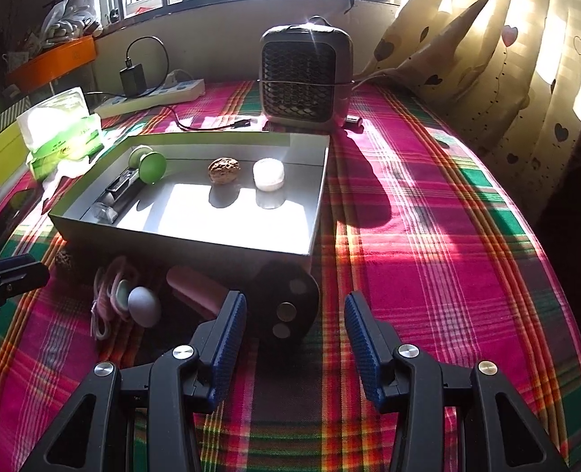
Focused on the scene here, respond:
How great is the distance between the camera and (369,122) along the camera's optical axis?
1.177ft

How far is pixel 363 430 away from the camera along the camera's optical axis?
113mm

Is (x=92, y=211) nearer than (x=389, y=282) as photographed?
No

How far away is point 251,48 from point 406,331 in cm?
63.7

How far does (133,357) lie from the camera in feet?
0.460

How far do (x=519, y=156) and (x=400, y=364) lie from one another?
32.02 inches

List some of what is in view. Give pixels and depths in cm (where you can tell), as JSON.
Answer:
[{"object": "black disc", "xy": [286, 303], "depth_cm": 14.2}, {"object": "walnut", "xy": [224, 170], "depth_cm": 23.5}, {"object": "small heater", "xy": [306, 72], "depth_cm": 27.5}, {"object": "small white jar", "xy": [269, 174], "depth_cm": 23.6}, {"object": "white tray", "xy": [313, 215]}, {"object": "orange bin", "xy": [52, 63]}]

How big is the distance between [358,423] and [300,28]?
1.175 ft

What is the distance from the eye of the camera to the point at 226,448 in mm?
107

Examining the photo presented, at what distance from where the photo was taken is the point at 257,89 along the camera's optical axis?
48.3 cm

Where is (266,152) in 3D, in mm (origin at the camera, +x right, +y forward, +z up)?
(-24, 270, 84)

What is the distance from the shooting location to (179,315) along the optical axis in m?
0.163

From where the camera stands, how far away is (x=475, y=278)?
17.3cm

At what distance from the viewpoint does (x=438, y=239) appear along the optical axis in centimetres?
20.1

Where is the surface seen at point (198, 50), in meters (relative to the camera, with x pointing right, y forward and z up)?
(-0.222, 0.529, 0.442)

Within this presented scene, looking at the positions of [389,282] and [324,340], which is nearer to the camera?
[324,340]

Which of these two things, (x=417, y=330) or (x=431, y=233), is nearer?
(x=417, y=330)

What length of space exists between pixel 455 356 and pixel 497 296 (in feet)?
0.215
